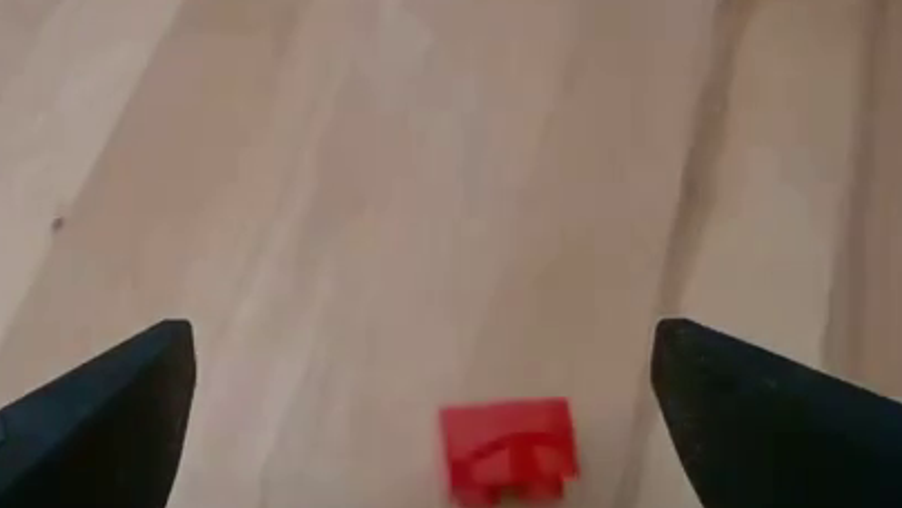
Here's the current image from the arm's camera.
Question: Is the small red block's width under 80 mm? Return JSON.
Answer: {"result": true}

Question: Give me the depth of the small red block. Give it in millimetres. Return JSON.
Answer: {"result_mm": 194}

